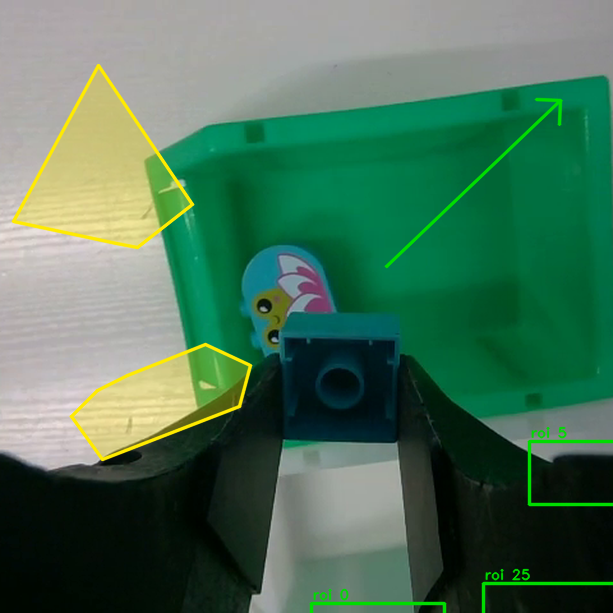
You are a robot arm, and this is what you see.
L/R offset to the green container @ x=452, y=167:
right by 2 inches
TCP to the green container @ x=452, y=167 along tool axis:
5 inches
